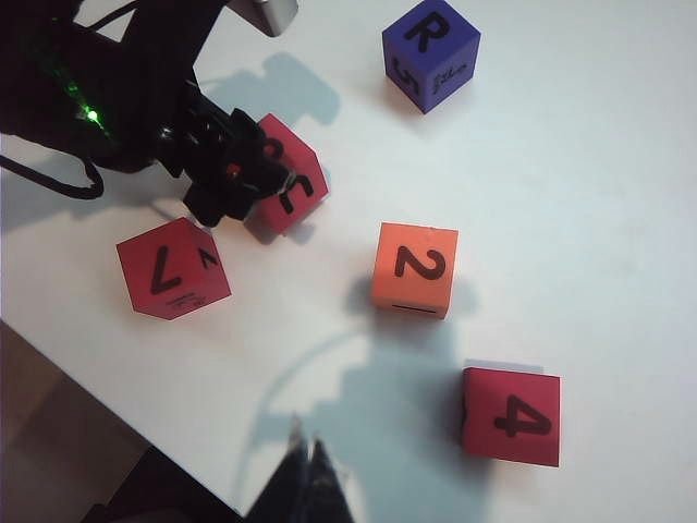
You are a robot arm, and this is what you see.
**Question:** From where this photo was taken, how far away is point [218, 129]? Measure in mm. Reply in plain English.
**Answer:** I'd estimate 258 millimetres.

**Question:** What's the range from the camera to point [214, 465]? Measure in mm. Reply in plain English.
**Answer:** 346 millimetres.

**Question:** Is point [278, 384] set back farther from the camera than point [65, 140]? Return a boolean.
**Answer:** True

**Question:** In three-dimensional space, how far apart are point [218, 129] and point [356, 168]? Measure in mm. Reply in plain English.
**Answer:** 152 millimetres

